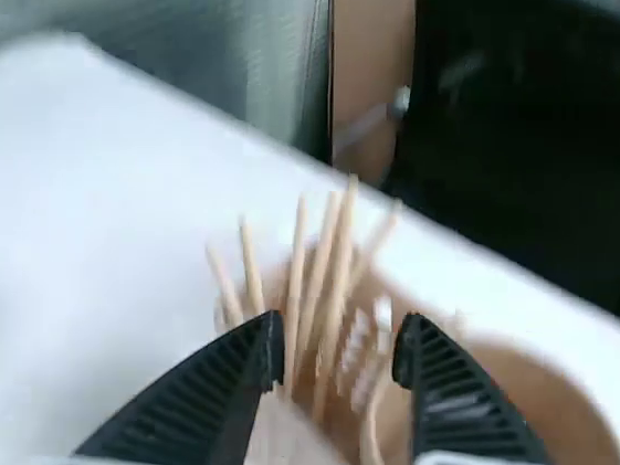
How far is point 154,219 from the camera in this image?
42.6 cm

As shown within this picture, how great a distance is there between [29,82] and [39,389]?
14.12 inches

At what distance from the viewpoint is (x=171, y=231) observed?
41.9 cm

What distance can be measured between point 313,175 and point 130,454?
407 mm

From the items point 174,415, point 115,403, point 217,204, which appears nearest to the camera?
point 174,415

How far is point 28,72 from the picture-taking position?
54.5 cm

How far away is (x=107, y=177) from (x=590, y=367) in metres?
0.427

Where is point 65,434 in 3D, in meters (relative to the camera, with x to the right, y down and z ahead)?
(-0.152, 0.126, 0.307)

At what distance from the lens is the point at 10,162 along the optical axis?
0.453 metres

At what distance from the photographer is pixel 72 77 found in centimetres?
54.7

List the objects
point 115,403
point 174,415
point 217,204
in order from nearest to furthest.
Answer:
point 174,415 < point 115,403 < point 217,204

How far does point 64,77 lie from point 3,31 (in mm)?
134

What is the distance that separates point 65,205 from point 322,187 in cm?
22.5

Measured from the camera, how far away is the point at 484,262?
42.7 cm

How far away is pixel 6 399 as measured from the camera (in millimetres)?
317

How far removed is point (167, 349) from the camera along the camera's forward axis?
34.8 centimetres

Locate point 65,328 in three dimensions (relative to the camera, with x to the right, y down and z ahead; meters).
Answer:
(-0.173, 0.068, 0.352)

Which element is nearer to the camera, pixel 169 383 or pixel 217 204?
pixel 169 383

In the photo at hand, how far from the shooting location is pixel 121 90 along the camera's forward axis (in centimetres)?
54.1

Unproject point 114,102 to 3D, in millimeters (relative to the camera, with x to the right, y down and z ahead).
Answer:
(-204, -136, 525)

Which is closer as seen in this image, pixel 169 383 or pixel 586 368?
pixel 169 383

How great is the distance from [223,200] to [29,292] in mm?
169

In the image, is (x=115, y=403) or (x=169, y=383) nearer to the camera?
(x=169, y=383)
